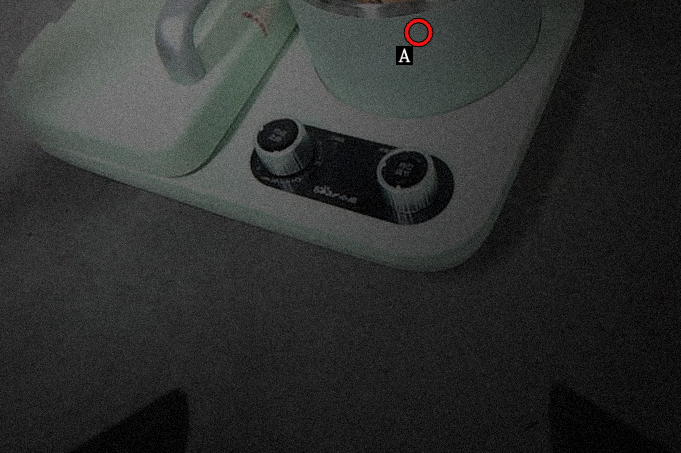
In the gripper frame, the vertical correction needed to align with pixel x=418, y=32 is 7 centimeters up.
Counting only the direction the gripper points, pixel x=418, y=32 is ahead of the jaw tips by 24 centimeters.
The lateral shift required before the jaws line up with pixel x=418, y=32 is 3 centimeters to the right.
